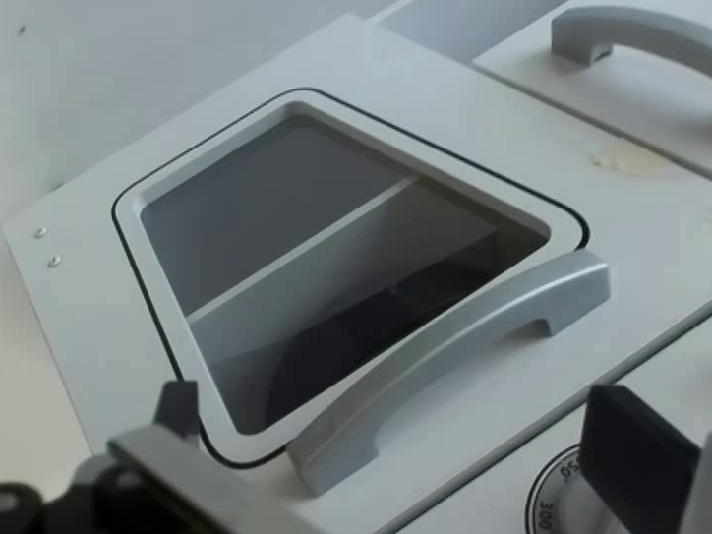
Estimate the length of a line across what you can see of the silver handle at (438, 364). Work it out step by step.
Physical size ≈ 12.2 cm
Edge pixels: (294, 464), (596, 257)
Apparent size = √((596 - 294)² + (464 - 257)²) = 366 px
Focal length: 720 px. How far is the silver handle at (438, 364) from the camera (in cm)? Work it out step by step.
Distance = focal length × physical size / apparent size = 720 × 12.2 / 366 = 24.0 cm
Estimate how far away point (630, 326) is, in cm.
24.3
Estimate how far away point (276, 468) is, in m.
0.254
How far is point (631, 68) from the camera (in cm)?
34.5
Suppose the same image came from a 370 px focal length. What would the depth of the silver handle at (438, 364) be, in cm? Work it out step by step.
Distance = focal length × physical size / apparent size = 370 × 12.2 / 366 = 12.3 cm
